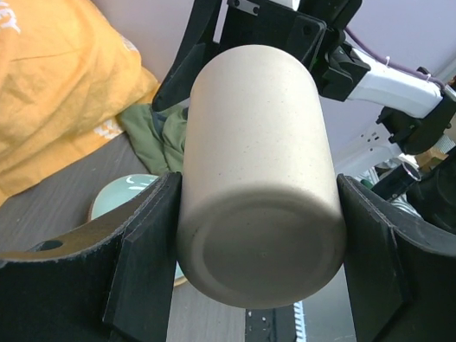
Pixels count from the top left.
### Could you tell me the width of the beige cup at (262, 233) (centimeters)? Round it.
It measures about 6cm.

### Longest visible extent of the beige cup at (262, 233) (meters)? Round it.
close to 0.12m

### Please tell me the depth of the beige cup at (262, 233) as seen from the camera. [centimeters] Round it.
11cm from the camera.

